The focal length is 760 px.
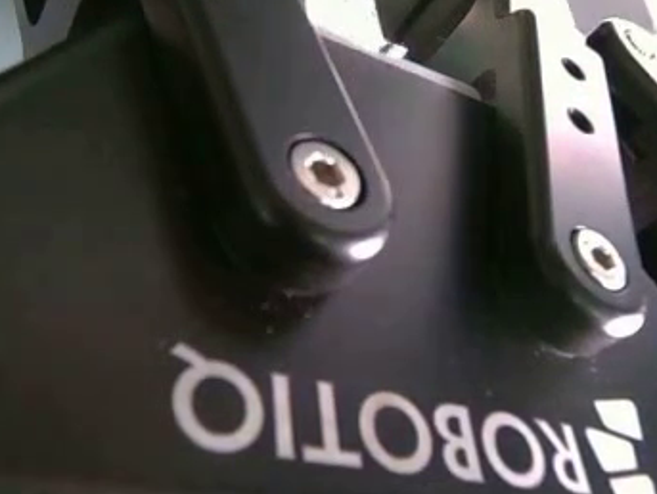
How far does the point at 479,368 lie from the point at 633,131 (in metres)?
0.073

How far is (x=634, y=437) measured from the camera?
0.088 meters

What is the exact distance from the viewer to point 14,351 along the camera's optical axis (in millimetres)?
59

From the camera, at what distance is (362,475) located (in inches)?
2.69

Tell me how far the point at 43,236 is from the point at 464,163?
5.5cm

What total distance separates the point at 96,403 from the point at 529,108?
7.0cm

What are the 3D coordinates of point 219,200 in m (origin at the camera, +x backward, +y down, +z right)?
(-0.073, -0.005, -0.011)

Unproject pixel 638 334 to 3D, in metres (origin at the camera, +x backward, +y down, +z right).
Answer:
(-0.098, 0.011, 0.039)

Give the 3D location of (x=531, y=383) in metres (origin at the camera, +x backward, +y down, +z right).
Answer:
(-0.084, 0.015, 0.022)

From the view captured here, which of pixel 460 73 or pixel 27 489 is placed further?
pixel 460 73

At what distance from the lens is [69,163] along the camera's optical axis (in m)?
0.071

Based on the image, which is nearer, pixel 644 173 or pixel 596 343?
pixel 596 343

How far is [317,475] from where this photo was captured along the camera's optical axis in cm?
6.6

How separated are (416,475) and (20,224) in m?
0.042

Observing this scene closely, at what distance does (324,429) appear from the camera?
6.9 cm

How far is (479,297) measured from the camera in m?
0.087

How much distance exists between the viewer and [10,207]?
0.215 feet

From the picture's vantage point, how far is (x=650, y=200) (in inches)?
5.21

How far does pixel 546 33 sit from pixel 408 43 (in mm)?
46

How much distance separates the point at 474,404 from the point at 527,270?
18mm

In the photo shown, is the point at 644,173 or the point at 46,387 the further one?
the point at 644,173

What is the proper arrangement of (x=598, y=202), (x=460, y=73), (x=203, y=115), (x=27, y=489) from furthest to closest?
(x=460, y=73)
(x=598, y=202)
(x=203, y=115)
(x=27, y=489)

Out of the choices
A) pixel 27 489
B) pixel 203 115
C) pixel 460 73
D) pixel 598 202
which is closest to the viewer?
pixel 27 489
